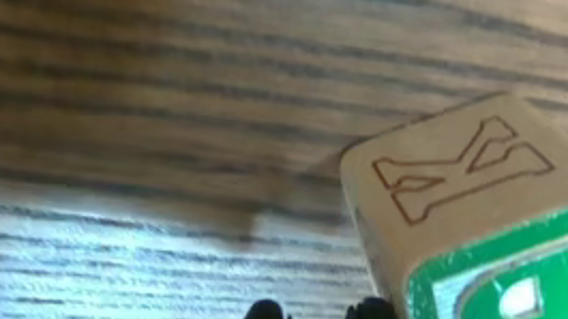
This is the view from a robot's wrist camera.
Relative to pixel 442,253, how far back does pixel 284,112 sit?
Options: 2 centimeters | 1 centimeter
2 centimeters

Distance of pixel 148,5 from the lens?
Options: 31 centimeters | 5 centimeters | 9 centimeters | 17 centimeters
9 centimeters

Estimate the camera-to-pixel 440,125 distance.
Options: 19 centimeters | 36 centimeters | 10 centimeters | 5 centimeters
10 centimeters

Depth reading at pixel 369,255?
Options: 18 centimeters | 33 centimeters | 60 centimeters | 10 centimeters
10 centimeters

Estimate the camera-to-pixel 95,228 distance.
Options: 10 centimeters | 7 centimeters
10 centimeters

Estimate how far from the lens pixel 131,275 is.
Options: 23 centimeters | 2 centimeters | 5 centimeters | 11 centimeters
11 centimeters

